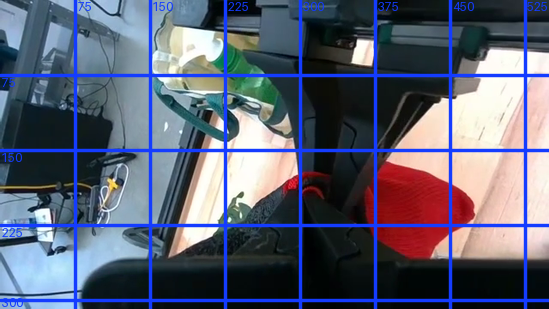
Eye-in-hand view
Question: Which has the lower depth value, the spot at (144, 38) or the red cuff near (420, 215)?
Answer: The red cuff near (420, 215)

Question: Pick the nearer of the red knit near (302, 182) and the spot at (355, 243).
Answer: The spot at (355, 243)

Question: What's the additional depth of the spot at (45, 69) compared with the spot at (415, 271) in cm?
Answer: 225.1 centimeters

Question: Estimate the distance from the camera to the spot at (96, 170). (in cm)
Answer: 214.2 centimeters

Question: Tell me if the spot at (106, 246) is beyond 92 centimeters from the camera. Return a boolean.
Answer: True

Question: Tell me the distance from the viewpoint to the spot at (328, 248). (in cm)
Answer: 6.7 centimeters

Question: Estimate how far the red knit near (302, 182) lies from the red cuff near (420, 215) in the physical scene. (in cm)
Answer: 6.4 centimeters

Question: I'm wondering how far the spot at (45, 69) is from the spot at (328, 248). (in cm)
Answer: 303.9 centimeters

